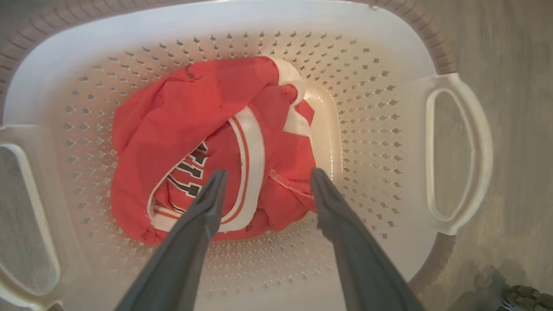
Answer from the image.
<question>the point at 275,207 vs the point at 37,176, which is further away</question>
<answer>the point at 275,207</answer>
<question>Estimate the distance that separates the small rectangular cream-white plastic basket at 389,55 and the bright red fabric clothes at 173,130.</question>
<answer>0.189 m</answer>
<question>Find the distance between the bright red fabric clothes at 173,130 and the camera.</question>
<answer>0.197 m</answer>
<question>How far do you reckon the point at 206,286 is from the point at 262,55?</question>
<answer>0.228 m</answer>
<question>I need to know: is the small rectangular cream-white plastic basket at 389,55 over 0.3 m from the camera? Write 1 for yes and 0 for no.</question>
<answer>0</answer>
<question>The point at 429,273 — depth?</question>
<answer>0.154 m</answer>
<question>Please report the distance between the lens and the point at 262,55.</question>
<answer>0.195 m</answer>
<question>What's the camera's distance to the point at 206,286?</question>
<answer>0.207 m</answer>
